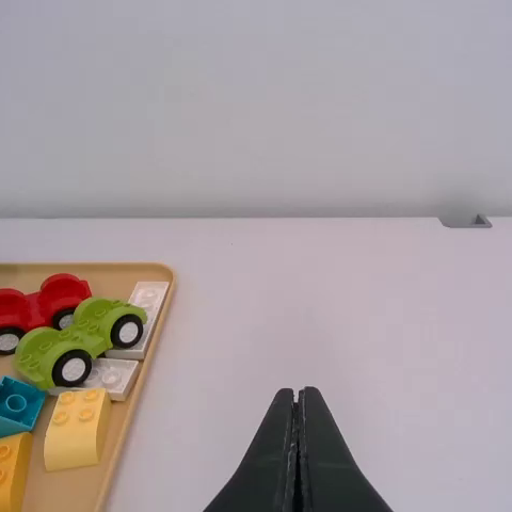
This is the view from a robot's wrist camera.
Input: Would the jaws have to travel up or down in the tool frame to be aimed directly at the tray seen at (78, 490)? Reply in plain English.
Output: It's down.
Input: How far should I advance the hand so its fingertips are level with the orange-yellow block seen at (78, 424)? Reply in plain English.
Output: 12.5 centimetres ahead.
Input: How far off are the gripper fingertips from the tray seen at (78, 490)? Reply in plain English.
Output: About 23.4 centimetres straight-line.
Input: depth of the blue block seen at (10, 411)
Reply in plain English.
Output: That's 27.7 centimetres.
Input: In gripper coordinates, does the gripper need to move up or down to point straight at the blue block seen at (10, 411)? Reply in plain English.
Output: It's down in the gripper's frame.
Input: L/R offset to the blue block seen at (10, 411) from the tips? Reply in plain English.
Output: Close to 19.1 centimetres left.
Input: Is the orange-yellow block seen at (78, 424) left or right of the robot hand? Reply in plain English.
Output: Left, judging by the image.
